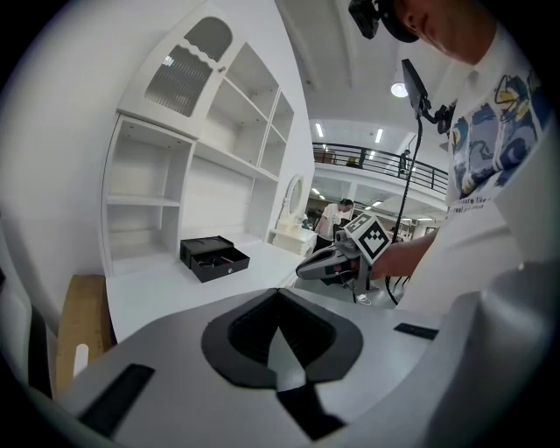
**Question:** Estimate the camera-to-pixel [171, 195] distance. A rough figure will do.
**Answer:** 47 cm

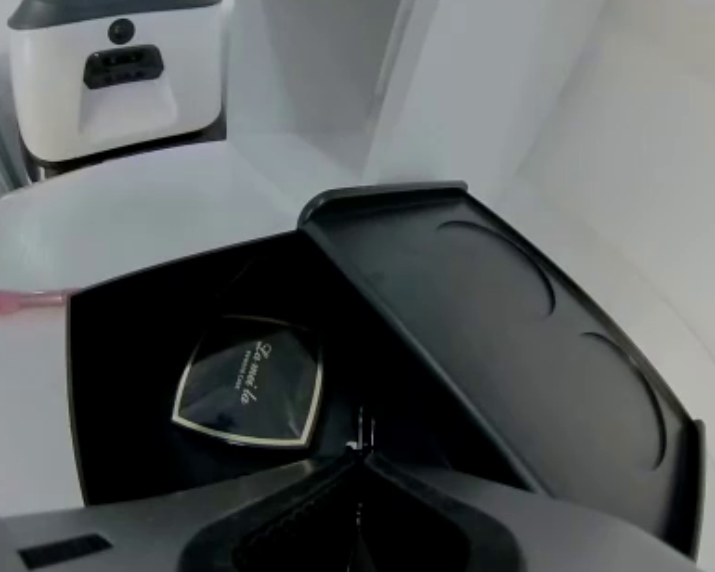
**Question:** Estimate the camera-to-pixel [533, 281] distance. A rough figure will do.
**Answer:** 15 cm

